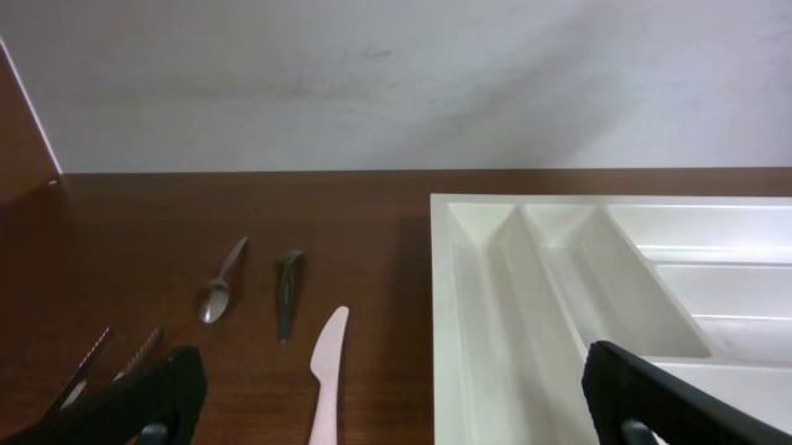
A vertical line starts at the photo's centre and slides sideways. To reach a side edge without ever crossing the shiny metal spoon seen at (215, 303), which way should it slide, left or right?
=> right
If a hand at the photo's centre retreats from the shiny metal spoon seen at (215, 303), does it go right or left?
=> right
